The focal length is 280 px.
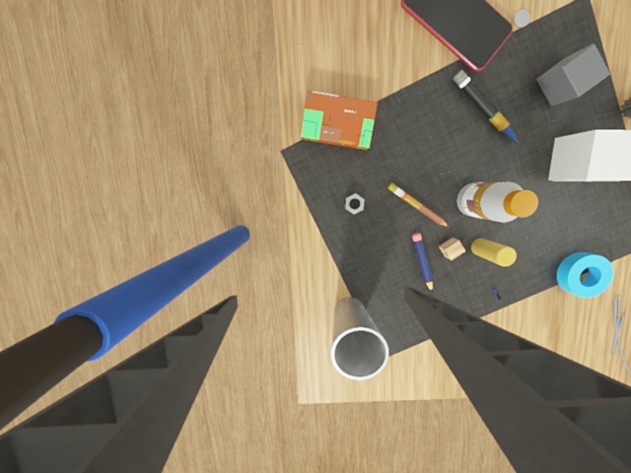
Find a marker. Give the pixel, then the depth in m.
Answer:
[423, 259], 0.412 m

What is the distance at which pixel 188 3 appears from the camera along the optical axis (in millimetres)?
1162

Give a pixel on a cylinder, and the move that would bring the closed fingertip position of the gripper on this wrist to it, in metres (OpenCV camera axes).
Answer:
(494,251), offset (0.233, -0.010, 0.226)

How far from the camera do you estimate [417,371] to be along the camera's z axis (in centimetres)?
45.9

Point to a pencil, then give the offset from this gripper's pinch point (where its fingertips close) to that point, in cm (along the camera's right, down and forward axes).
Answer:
[416,204], offset (14.3, -7.7, 26.0)

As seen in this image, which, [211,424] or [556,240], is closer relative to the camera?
[556,240]

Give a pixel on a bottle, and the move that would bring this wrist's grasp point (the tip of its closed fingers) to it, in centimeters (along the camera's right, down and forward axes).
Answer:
(496, 201), offset (21.0, -7.2, 18.8)

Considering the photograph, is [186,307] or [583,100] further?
[186,307]

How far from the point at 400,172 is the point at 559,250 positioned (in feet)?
0.89

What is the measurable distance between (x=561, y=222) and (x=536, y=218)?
3.8 cm

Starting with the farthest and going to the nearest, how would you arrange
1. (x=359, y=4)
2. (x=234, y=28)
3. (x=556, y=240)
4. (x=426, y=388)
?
(x=234, y=28)
(x=426, y=388)
(x=556, y=240)
(x=359, y=4)

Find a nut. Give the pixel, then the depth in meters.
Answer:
(360, 203), 0.398 meters

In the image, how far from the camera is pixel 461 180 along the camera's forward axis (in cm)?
40.4

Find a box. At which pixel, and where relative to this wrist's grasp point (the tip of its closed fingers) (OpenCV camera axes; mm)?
(338, 120), offset (28, -183, 227)

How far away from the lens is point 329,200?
41.0 cm

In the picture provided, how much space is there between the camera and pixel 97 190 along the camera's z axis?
4.273 ft

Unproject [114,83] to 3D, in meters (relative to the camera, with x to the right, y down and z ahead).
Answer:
(-0.878, -0.671, 1.219)

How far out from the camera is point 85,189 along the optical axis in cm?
130.2

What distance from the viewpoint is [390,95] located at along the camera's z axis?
384mm

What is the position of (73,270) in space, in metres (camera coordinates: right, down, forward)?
(-1.193, 0.168, 1.373)

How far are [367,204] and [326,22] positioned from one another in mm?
248

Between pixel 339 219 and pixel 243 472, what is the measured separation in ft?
6.07

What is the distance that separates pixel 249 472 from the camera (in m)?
1.58
